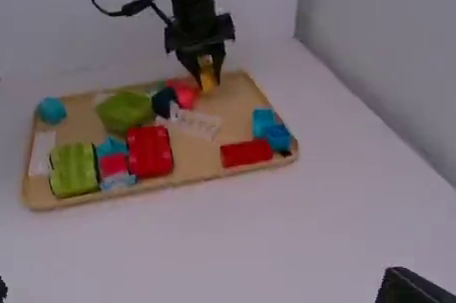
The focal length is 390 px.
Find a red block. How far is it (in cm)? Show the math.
Location: (255, 151)
Edge pixels: (222, 157), (271, 148)
Size in the image = √((271 - 222)² + (157 - 148)²) = 50 px
True size ≈ 6.7 cm
Depth = focal length · true size / size in the image = 390 · 6.7 / 50 = 52.3 cm
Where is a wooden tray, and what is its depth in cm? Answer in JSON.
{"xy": [237, 98], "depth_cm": 66.5}
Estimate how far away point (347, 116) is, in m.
0.613
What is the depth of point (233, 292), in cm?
38.7
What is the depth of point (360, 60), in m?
0.670
